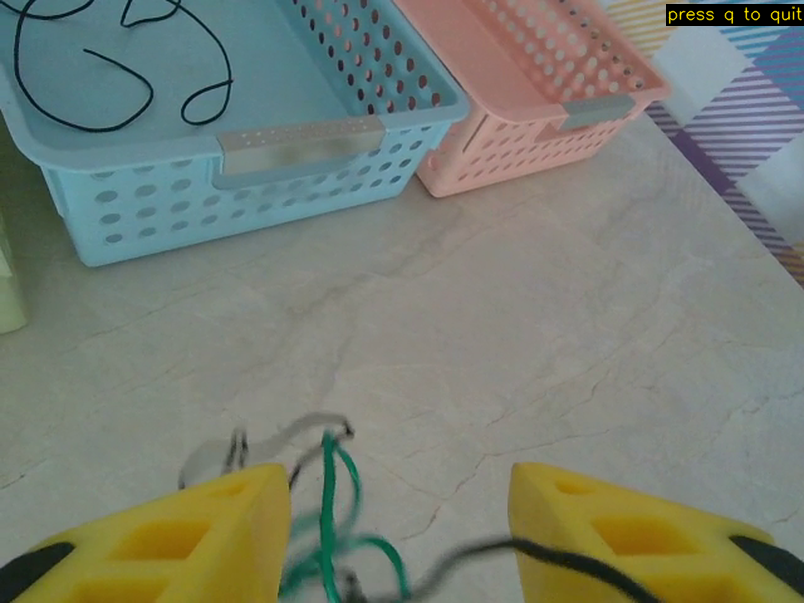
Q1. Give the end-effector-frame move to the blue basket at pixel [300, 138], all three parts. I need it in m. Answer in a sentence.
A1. It's 0.040 m left, 0.043 m up and 0.152 m forward.

